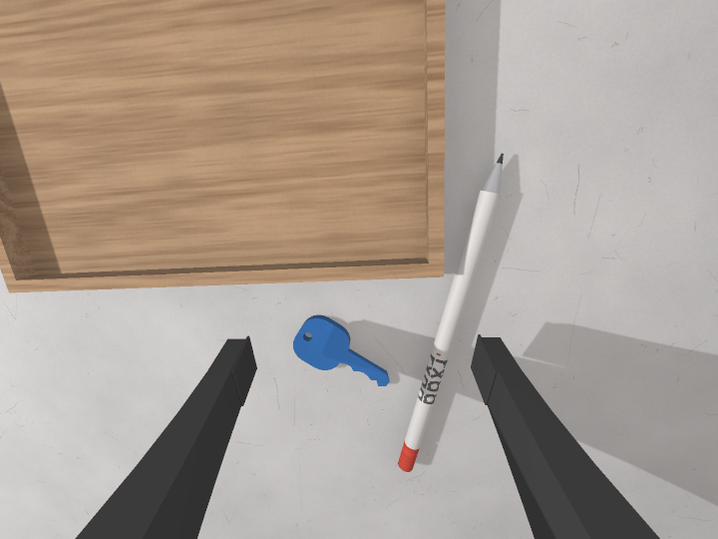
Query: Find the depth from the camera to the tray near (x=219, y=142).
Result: About 0.119 m.
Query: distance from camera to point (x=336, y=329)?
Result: About 0.134 m.
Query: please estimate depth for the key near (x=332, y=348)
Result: About 0.137 m.
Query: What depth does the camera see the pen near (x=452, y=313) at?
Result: About 0.124 m.
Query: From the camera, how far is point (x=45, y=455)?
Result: About 0.174 m.
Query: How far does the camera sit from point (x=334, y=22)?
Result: About 0.105 m.
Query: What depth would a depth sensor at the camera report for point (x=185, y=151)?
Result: About 0.121 m.
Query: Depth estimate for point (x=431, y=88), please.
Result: About 0.100 m.
